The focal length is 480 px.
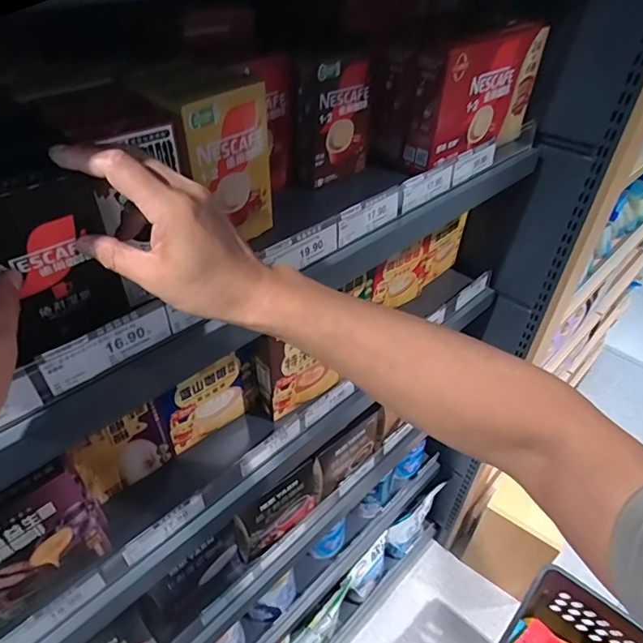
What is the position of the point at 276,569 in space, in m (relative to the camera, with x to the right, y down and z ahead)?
(-0.080, 0.435, 0.834)

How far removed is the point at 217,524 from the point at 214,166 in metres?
0.518

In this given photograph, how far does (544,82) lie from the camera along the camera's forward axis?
68.9cm

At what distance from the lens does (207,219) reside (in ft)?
1.009

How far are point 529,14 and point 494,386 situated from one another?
578mm

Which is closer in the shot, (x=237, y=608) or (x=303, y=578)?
(x=237, y=608)

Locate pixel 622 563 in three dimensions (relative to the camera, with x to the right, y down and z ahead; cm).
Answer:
(17.1, 13.8, 27.2)

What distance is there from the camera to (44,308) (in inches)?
13.53

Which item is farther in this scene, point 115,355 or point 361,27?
point 361,27

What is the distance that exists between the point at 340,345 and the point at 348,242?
0.709ft

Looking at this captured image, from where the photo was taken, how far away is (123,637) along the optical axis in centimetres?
62.3

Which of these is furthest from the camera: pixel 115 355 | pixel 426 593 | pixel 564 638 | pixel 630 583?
pixel 426 593

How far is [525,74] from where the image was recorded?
674 mm

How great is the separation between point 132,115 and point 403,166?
0.385 meters

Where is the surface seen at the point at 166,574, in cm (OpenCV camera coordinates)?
(-21.8, 35.6, 66.7)

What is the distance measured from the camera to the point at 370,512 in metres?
1.161

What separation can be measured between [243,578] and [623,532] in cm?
66.4

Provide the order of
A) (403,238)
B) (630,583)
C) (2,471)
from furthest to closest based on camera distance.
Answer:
(403,238)
(2,471)
(630,583)

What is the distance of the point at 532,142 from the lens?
734 millimetres

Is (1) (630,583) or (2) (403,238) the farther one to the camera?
(2) (403,238)

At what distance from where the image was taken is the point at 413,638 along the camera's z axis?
1.345 meters

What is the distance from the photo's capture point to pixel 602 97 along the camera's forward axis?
2.146ft
